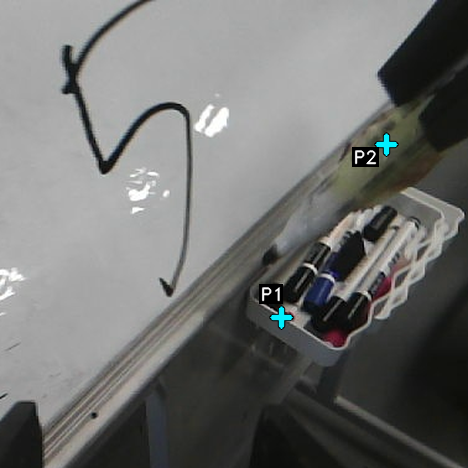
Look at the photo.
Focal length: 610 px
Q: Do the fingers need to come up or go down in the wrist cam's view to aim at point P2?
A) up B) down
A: A
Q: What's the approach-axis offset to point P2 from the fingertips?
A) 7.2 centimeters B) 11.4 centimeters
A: B
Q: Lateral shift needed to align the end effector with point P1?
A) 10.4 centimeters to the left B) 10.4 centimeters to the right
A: B
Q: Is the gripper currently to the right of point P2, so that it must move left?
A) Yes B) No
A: B
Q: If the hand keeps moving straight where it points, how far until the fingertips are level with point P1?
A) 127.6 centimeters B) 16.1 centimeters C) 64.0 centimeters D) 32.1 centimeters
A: D
